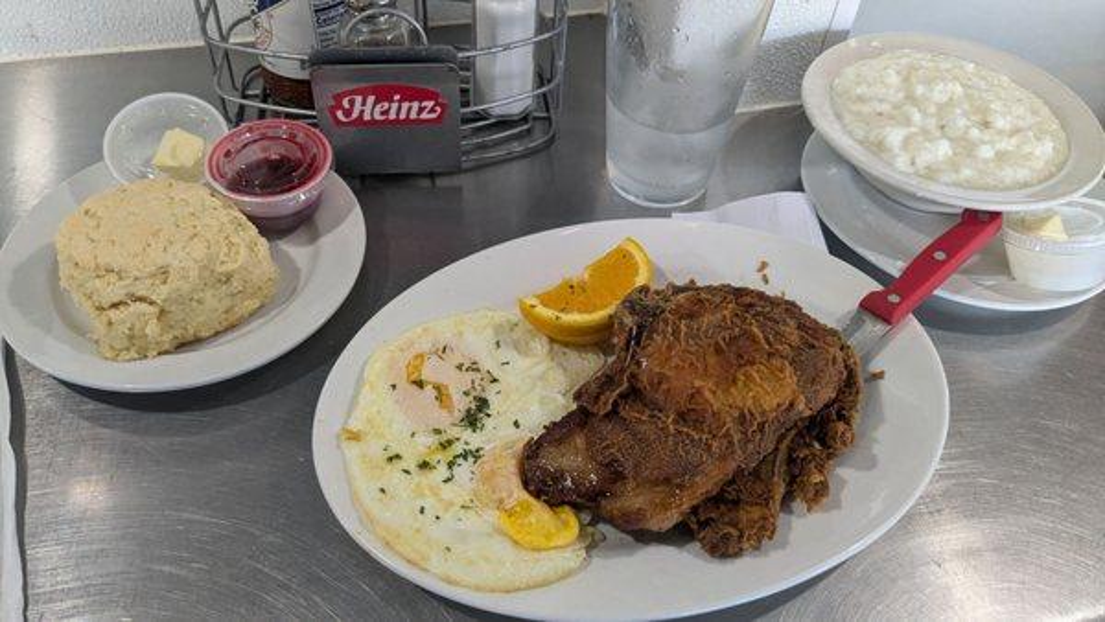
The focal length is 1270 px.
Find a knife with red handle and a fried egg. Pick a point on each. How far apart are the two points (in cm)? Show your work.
Knife with red handle: pixel (919, 278), depth ≈ 61.5 cm
Fried egg: pixel (465, 448), depth ≈ 57.1 cm
Gap in the image plane ≈ 23.1 cm
Depth gap = 61.5 - 57.1 = 4.4 cm
Total distance = sqrt(gap in the image plane^2 + depth gap^2) = sqrt(23.1^2 + 4.4^2) = 23.5 cm
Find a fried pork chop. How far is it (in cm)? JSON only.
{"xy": [689, 405], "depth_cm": 54.1}
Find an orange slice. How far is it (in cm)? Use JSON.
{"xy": [588, 297], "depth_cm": 61.1}
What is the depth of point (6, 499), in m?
0.566
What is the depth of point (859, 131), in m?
0.664
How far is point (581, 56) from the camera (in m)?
0.813
